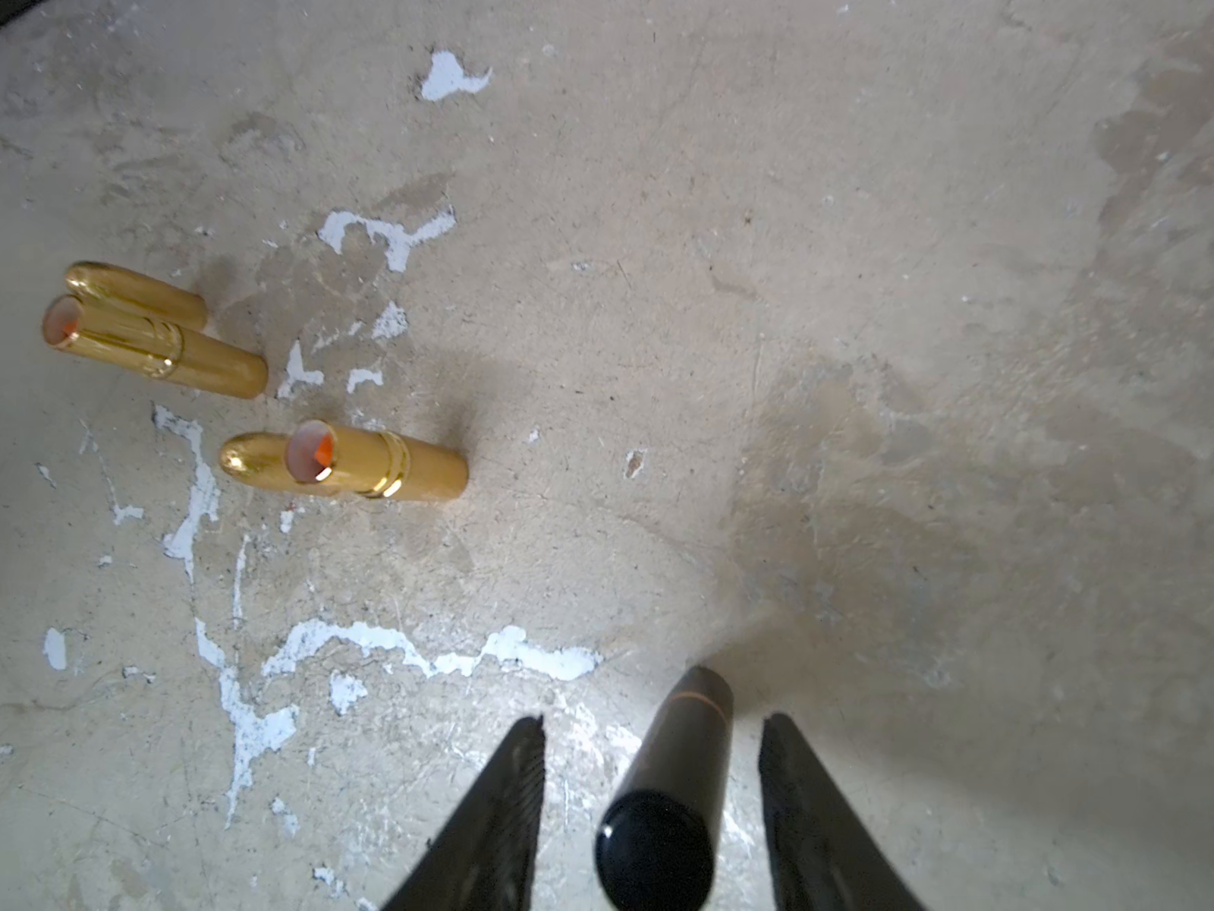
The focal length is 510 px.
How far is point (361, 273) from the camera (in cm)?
20.5
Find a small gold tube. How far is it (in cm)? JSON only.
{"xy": [92, 330], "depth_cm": 15.6}
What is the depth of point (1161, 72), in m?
0.155
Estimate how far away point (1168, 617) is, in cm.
13.7
